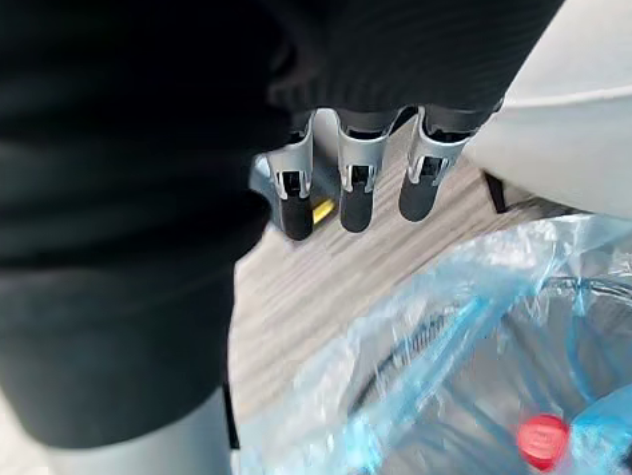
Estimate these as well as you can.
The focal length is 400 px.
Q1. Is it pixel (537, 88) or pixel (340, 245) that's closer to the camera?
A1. pixel (537, 88)

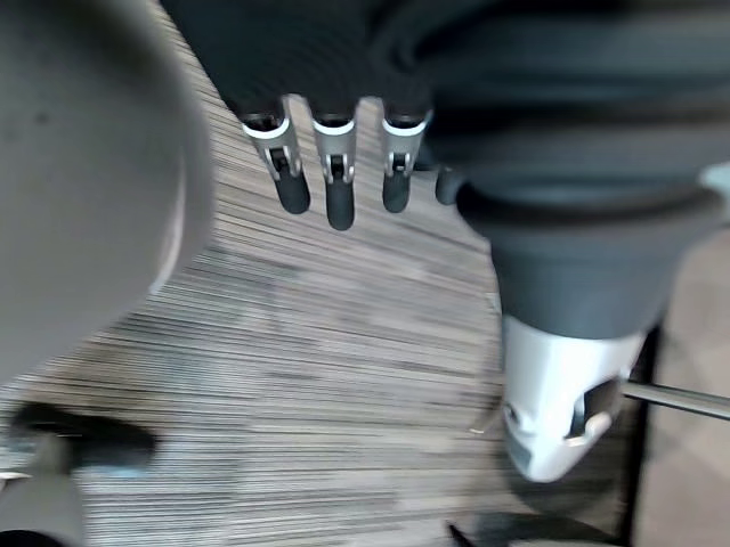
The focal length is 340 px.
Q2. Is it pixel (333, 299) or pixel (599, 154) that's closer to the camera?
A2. pixel (599, 154)

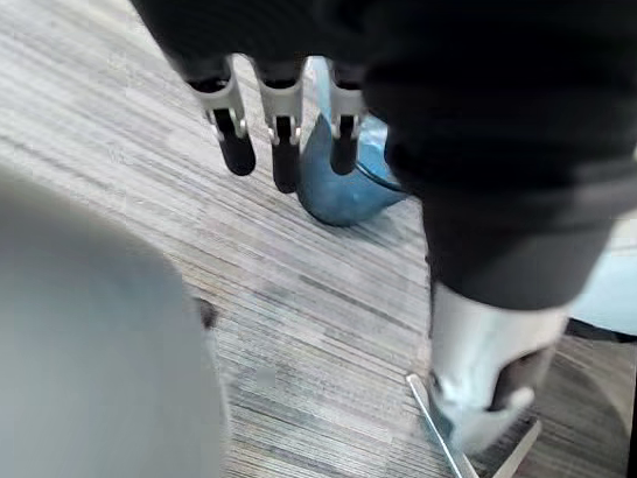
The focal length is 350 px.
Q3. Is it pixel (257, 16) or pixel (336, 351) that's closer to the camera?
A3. pixel (257, 16)

